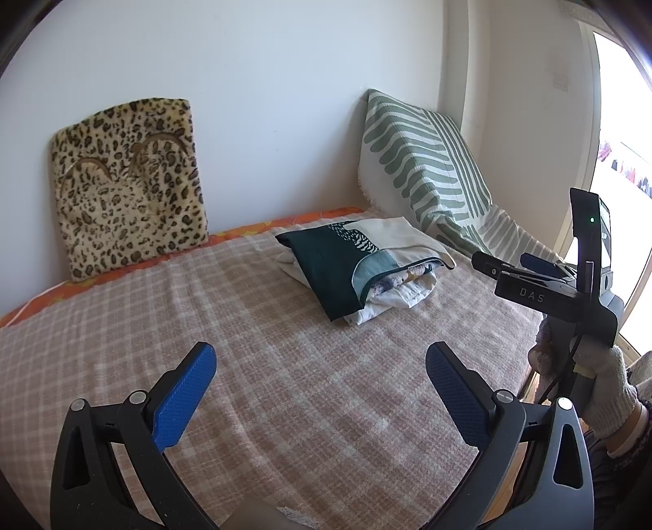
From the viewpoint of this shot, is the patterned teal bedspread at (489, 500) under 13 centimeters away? I don't see a patterned teal bedspread.
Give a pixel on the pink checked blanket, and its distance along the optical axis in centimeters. (310, 391), 24.9 centimeters
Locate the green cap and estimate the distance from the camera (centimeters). This photo doesn't show any green cap.
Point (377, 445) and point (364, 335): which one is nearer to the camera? point (377, 445)
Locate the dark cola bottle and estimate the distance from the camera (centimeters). I can't find the dark cola bottle in this picture.
